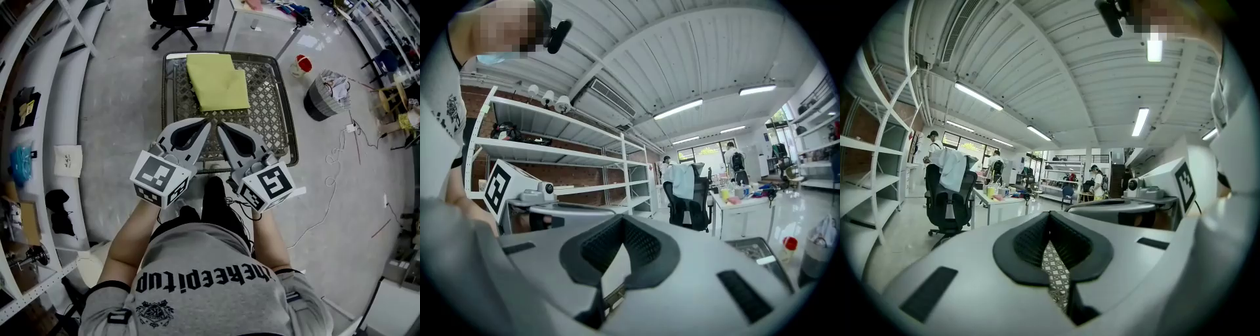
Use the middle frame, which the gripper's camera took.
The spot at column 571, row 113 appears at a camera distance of 1.76 m.
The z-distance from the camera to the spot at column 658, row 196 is 3.21 m.
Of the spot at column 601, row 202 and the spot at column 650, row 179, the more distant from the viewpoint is the spot at column 650, row 179.
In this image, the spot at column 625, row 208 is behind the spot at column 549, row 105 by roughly 0.66 m.
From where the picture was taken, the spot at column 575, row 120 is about 1.10 m away.
